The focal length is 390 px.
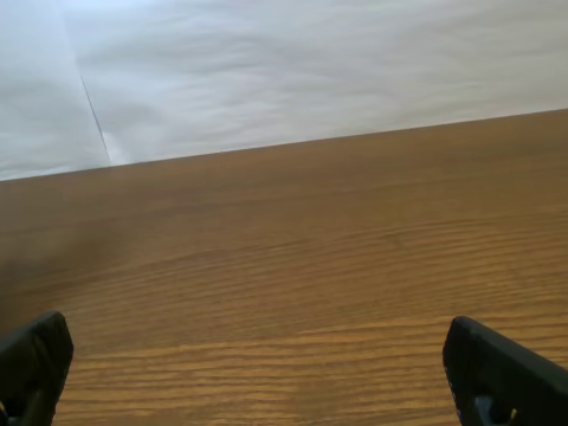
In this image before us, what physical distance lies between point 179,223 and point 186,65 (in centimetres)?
24.4

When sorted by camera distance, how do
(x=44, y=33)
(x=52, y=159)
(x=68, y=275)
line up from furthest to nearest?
(x=52, y=159), (x=44, y=33), (x=68, y=275)

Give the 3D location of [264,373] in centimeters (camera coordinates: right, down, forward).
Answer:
(-1.5, 11.7, 28.1)

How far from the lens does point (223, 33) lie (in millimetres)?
536

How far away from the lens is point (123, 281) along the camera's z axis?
380 millimetres

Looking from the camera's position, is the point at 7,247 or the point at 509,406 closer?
the point at 509,406

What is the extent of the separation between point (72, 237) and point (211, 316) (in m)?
0.238

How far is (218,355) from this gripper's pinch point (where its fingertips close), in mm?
218

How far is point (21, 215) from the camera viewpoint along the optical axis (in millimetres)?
506

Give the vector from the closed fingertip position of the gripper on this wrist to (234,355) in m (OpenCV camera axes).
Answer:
(-0.031, 0.079, 0.197)

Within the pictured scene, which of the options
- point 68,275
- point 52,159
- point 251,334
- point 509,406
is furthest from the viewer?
point 52,159

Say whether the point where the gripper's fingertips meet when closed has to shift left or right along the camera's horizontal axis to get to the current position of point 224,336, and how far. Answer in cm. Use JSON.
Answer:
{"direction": "left", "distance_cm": 4.2}

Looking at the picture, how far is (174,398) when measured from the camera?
26.7 centimetres

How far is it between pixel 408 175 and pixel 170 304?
13.38 inches

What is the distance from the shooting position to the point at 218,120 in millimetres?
603

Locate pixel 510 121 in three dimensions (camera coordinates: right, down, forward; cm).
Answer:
(35.5, -14.4, 63.5)

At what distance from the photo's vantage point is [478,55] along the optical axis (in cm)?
59.1

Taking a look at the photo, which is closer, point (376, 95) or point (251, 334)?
point (251, 334)

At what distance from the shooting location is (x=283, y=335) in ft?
1.016

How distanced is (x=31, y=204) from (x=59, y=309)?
0.262 m

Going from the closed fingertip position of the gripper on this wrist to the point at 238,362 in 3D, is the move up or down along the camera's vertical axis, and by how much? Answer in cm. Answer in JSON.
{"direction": "down", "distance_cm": 8.2}

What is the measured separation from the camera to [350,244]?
0.401 metres

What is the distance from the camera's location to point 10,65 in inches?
20.71

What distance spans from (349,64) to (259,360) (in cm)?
45.2

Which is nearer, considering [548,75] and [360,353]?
[360,353]

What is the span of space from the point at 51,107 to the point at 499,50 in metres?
0.673

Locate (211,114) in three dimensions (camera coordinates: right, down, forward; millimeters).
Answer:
(-114, -153, 596)
